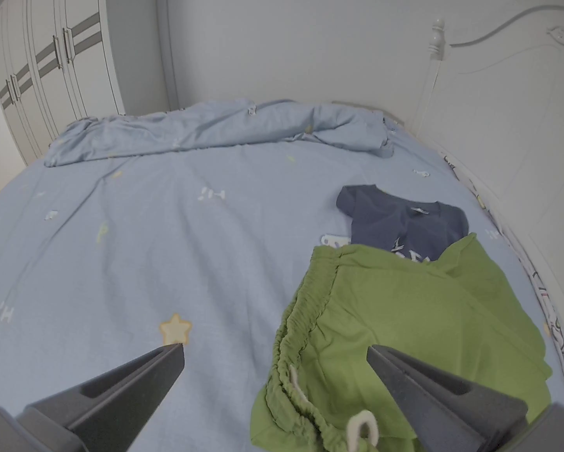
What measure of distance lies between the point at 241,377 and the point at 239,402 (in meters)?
0.022

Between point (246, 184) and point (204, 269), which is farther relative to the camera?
point (246, 184)

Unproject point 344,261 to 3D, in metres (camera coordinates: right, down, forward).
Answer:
(0.066, 0.037, 0.204)

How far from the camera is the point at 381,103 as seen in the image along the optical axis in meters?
1.264

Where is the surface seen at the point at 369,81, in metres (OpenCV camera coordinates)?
(0.593, -0.986, 1.176)

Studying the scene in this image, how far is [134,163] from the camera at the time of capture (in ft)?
1.492

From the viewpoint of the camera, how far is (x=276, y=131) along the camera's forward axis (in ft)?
1.800

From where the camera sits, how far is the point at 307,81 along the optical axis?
47.89 inches

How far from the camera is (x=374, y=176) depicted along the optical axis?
0.439 metres

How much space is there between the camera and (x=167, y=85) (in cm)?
122.1

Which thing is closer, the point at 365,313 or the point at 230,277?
the point at 365,313

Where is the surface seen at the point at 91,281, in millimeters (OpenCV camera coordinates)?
(-251, 65, 194)

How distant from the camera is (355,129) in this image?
555mm

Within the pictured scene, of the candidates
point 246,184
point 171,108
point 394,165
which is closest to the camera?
point 246,184

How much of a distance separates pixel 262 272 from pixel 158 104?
1.576m

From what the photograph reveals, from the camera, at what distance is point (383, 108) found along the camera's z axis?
128.3 cm

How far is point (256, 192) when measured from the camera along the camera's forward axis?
35.3cm

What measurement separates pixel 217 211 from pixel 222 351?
20.7 centimetres

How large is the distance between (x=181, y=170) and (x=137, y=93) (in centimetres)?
111.0

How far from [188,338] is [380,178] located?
1.533 feet

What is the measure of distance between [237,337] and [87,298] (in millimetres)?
202

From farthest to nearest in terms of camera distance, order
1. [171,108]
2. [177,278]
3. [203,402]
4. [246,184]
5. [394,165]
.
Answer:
1. [171,108]
2. [394,165]
3. [246,184]
4. [177,278]
5. [203,402]
